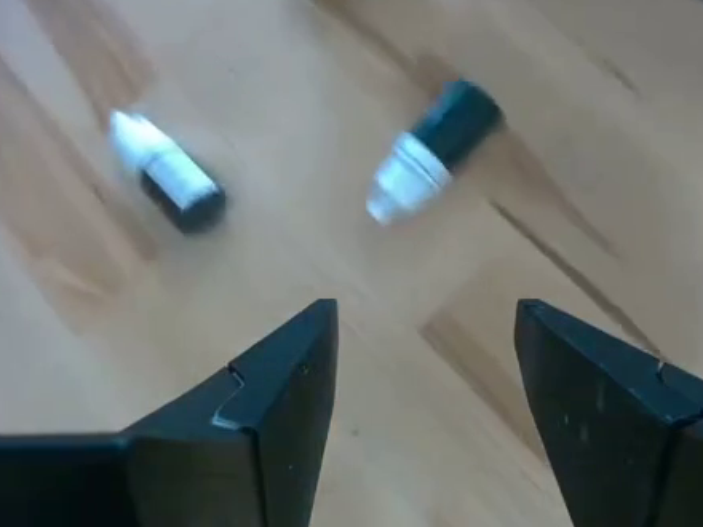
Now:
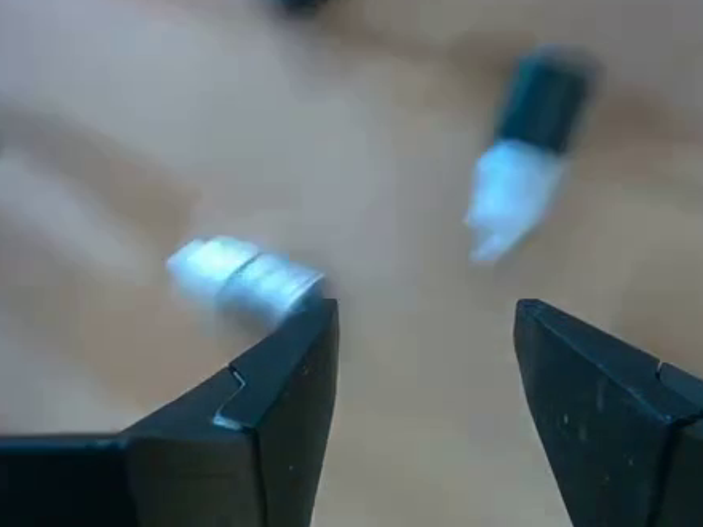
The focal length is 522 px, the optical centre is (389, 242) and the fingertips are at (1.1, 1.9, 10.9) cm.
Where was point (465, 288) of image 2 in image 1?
[346, 241]
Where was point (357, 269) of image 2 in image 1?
[262, 192]
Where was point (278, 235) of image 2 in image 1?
[208, 139]
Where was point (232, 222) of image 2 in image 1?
[173, 112]
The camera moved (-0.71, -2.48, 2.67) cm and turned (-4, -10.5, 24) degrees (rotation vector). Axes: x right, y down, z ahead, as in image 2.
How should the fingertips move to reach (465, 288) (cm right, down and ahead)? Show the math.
Match in image 1: (346, 241)
Lens distortion: small
Corrected for the turn = (346, 241) rotated by (4, 10.5, -24) degrees = (435, 203)
Parallax in y = 203 − 288 = -85 px
Pixels from centre = 203 − 242 = -39 px
Depth = (focal length × move down − pixels from centre × move ahead) / parallax = (522 × (-2.48) − (-39) × 2.67) / (-85) = (-1294.56 − (-104.13)) / (-85) = -1190.43 / (-85) = 14.0 cm
Right of the camera = (x − centre x) × depth / focal length = (465 − 389) × 14.0 / 522 = 2.0 cm
Down from the camera = (y − centre y) × depth / focal length = (288 − 242) × 14.0 / 522 = 1.2 cm
Offset = (right, down, depth) − fingertips = (2.0, 1.2, 14.0) − (1.1, 1.9, 10.9) = (0.9, -0.7, 3.1) cm
Would closing now pinch that exact spot? no
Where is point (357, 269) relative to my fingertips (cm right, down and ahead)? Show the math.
Match in image 1: (262, 192)
Lens distortion: small
Corrected for the turn = (262, 192) rotated by (4, 10.5, -24) degrees = (341, 193)
Parallax in y = 193 − 269 = -76 px
Pixels from centre = 193 − 242 = -49 px
Depth = (focal length × move down − pixels from centre × move ahead) / parallax = (522 × (-2.48) − (-49) × 2.67) / (-76) = (-1294.56 − (-130.83)) / (-76) = -1163.73 / (-76) = 15.3 cm
Right of the camera = (x − centre x) × depth / focal length = (357 − 389) × 15.3 / 522 = -0.9 cm
Down from the camera = (y − centre y) × depth / focal length = (269 − 242) × 15.3 / 522 = 0.8 cm
Offset = (right, down, depth) − fingertips = (-0.9, 0.8, 15.3) − (1.1, 1.9, 10.9) = (-2.0, -1.1, 4.4) cm
Would closing now pinch that exact spot? no
